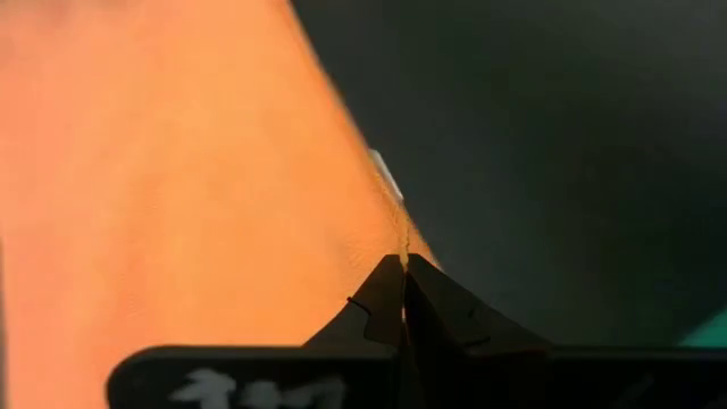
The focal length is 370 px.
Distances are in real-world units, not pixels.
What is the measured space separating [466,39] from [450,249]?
0.391 ft

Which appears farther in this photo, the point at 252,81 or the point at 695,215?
the point at 252,81

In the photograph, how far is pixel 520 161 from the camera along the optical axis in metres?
0.175

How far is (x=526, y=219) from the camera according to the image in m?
0.165

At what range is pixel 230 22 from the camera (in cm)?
21.8

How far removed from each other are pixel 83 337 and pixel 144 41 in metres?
0.170

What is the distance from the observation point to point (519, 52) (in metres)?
0.195

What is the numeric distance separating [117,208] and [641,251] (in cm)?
24.7

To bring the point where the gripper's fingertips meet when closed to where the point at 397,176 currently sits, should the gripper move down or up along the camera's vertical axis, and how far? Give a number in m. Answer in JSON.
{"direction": "up", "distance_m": 0.033}

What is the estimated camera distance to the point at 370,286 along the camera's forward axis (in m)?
0.080

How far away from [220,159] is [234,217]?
0.111 feet

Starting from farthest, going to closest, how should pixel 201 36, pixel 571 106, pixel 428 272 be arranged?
pixel 201 36 → pixel 571 106 → pixel 428 272

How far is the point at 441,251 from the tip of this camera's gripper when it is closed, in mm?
61

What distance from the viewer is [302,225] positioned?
16.7 centimetres

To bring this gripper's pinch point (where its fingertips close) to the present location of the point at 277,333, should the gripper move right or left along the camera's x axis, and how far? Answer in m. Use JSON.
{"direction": "left", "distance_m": 0.047}

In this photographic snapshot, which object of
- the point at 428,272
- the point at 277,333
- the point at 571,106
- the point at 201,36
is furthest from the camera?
the point at 201,36

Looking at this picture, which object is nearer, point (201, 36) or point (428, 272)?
point (428, 272)

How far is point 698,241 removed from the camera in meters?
0.152

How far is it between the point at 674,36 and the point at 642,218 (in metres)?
0.102

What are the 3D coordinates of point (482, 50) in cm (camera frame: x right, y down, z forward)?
(6.3, -8.4, 19.9)

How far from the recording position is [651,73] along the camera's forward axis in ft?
0.592

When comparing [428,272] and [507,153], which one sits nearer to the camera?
[428,272]

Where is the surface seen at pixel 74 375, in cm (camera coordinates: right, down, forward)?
(-13.1, 7.6, 16.4)

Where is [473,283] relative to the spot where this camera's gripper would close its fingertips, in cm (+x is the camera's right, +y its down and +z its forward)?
(3.6, 1.5, 5.0)

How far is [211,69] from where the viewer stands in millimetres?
207

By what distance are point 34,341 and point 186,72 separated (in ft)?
0.508

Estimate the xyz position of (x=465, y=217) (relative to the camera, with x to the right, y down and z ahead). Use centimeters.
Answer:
(4.6, 0.5, 16.9)
